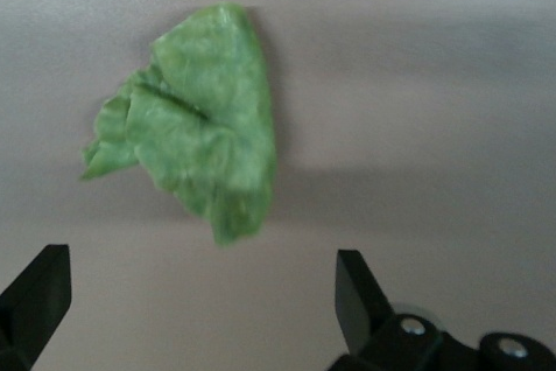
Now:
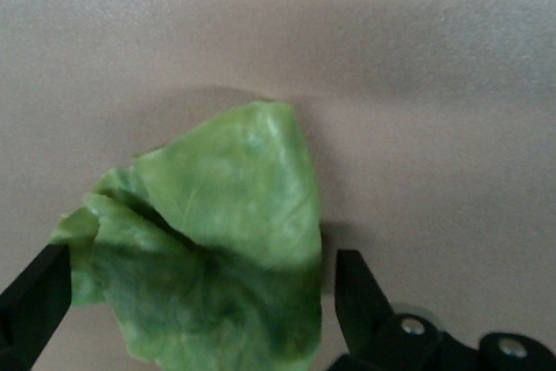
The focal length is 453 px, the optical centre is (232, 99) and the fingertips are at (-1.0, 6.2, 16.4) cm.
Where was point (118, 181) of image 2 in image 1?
[139, 78]
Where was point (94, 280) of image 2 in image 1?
[129, 146]
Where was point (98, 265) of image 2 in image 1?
[131, 130]
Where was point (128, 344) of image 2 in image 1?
[156, 183]
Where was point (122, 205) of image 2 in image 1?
[144, 88]
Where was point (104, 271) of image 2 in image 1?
[135, 133]
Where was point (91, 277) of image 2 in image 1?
[126, 144]
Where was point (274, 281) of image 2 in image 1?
[240, 115]
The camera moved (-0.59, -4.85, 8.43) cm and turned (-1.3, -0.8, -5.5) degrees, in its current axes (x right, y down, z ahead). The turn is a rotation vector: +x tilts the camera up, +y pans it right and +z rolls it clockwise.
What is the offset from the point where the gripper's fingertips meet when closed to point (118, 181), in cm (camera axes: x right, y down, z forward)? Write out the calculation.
In image 1: (139, 78)
Lens distortion: small
Without the rotation = (139, 78) rotated by (1.3, 0.8, 5.5) degrees = (148, 59)
Parallax in y = 59 − 181 = -122 px
Pixels from centre = 59 − 99 = -40 px
Depth = (focal length × move down − pixels from centre × move ahead) ÷ parallax = (453 × (-4.85) − (-40) × 8.43) ÷ (-122) = (-2197.05 − (-337.2)) ÷ (-122) = -1859.85 ÷ (-122) = 15.2 cm
Right of the camera = (x − centre x) × depth ÷ focal length = (118 − 232) × 15.2 ÷ 453 = -3.8 cm
Down from the camera = (y − centre y) × depth ÷ focal length = (181 − 99) × 15.2 ÷ 453 = 2.8 cm
From the fingertips = (right, down, depth) − fingertips = (-3.8, 2.8, 15.2) − (-1.0, 6.2, 16.4) = (-2.8, -3.4, -1.2) cm
If I closed now, would that point be between the fingertips? no
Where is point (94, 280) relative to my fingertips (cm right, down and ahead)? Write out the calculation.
In image 1: (129, 146)
Lens distortion: small
Without the rotation = (129, 146) rotated by (1.3, 0.8, 5.5) degrees = (132, 126)
Parallax in y = 126 − 280 = -154 px
Pixels from centre = 126 − 99 = 27 px
Depth = (focal length × move down − pixels from centre × move ahead) ÷ parallax = (453 × (-4.85) − 27 × 8.43) ÷ (-154) = (-2197.05 − 227.61) ÷ (-154) = -2424.66 ÷ (-154) = 15.7 cm
Right of the camera = (x − centre x) × depth ÷ focal length = (94 − 232) × 15.7 ÷ 453 = -4.8 cm
Down from the camera = (y − centre y) × depth ÷ focal length = (280 − 99) × 15.7 ÷ 453 = 6.3 cm
From the fingertips = (right, down, depth) − fingertips = (-4.8, 6.3, 15.7) − (-1.0, 6.2, 16.4) = (-3.8, 0.1, -0.7) cm
If I closed now, would that point be between the fingertips? maybe
